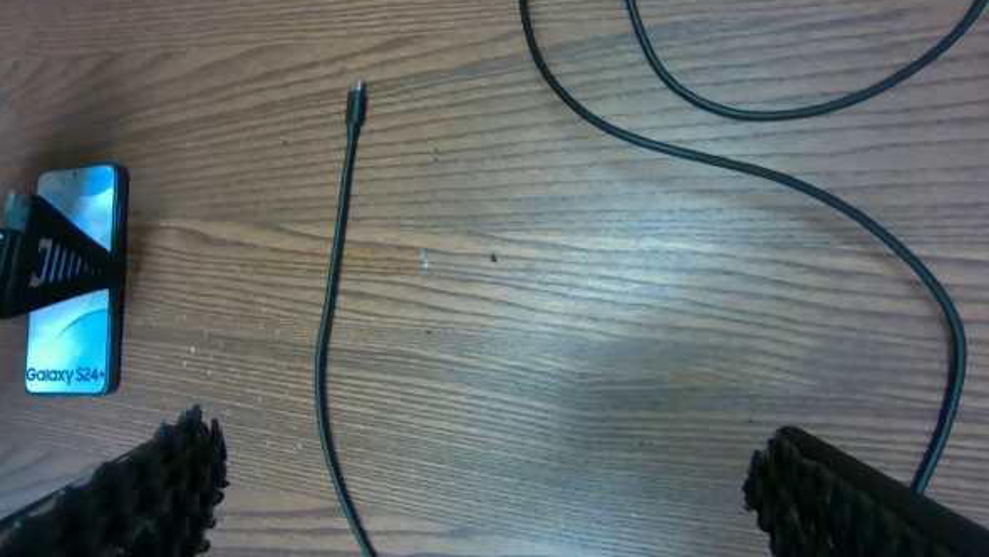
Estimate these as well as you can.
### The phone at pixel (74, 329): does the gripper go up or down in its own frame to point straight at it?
down

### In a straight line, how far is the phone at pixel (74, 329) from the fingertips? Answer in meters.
0.396 m

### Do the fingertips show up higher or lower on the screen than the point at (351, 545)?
higher

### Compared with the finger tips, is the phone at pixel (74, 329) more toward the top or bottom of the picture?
top

